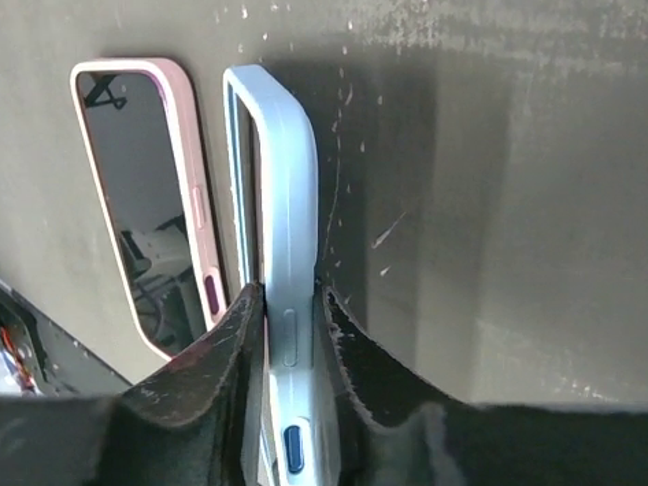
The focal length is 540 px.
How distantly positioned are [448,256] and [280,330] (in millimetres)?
52

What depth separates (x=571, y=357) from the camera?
0.459ft

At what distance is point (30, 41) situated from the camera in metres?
0.275

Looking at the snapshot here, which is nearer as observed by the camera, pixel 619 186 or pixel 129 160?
pixel 619 186

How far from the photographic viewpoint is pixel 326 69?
156mm

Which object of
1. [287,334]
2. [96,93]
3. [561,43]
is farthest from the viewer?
[96,93]

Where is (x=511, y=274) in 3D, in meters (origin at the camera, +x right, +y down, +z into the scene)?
(0.049, 0.008, 0.142)

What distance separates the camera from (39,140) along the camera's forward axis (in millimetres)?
316

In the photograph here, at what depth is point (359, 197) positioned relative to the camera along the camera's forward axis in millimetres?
166

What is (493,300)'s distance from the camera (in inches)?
5.85

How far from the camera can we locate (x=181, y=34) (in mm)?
193

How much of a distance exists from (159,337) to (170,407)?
8.68 inches

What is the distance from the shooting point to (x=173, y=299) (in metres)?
0.251

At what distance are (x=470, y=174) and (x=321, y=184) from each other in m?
0.053

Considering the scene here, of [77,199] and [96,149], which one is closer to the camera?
[96,149]

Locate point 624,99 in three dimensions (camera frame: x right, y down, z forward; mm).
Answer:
(61, -29, 109)

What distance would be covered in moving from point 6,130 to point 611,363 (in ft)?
1.214

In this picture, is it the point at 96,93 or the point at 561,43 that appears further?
the point at 96,93

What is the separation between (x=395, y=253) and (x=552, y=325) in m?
0.048

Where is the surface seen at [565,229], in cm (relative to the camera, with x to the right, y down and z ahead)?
(5.7, -0.3, 12.8)

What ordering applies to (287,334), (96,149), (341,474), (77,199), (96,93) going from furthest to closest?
(77,199) → (96,149) → (96,93) → (287,334) → (341,474)

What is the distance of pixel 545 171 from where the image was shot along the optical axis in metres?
0.126

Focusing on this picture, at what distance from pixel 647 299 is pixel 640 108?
0.043m
